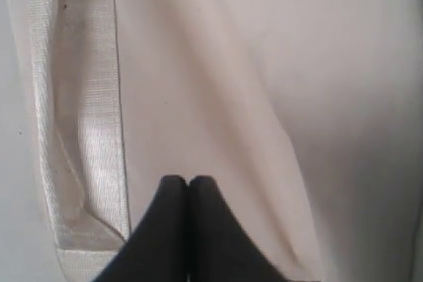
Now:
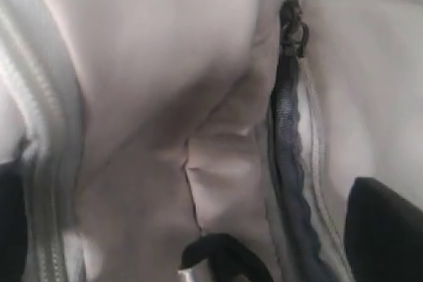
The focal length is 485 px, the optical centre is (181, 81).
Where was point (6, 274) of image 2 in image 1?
on the gripper
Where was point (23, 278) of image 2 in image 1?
moved
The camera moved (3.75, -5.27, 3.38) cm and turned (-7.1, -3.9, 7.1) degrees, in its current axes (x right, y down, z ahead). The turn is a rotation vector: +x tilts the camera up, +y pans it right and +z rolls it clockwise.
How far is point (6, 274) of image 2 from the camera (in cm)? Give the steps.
Same point in image 1: it moves with the camera, so can't triangulate
Depth by eye ≈ 10.6 cm
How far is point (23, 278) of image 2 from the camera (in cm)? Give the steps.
Same point in image 1: it moved, so can't triangulate
Depth by eye ≈ 11.2 cm
